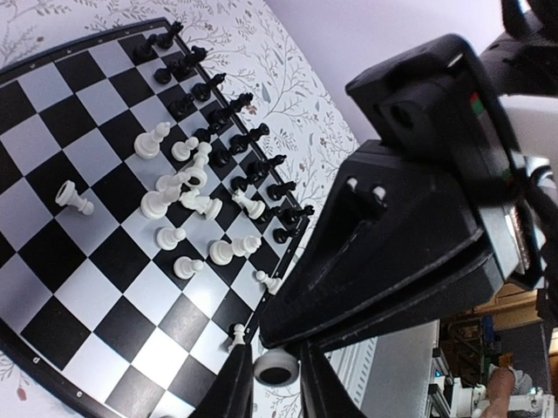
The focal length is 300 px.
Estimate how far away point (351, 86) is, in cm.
9.8
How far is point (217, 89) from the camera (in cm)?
28.3
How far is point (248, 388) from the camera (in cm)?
6.7
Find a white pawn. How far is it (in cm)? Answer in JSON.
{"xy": [148, 141], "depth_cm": 19.5}
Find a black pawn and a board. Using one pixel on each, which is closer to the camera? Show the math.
Black pawn: at (275, 191), depth ≈ 29.8 cm
Board: at (125, 339), depth ≈ 15.3 cm
Compare the depths: 15.3 < 29.8
Closer: board
